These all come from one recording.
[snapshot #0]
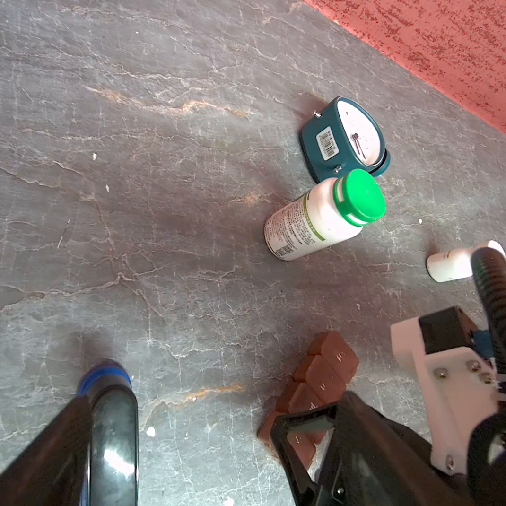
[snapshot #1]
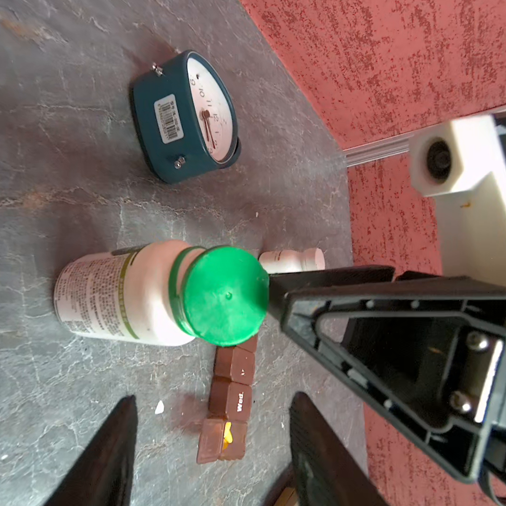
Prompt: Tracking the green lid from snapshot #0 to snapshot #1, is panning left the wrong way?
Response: No.

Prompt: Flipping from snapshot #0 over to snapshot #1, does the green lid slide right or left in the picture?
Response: Left.

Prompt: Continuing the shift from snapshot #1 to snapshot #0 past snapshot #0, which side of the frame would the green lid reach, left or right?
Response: Right.

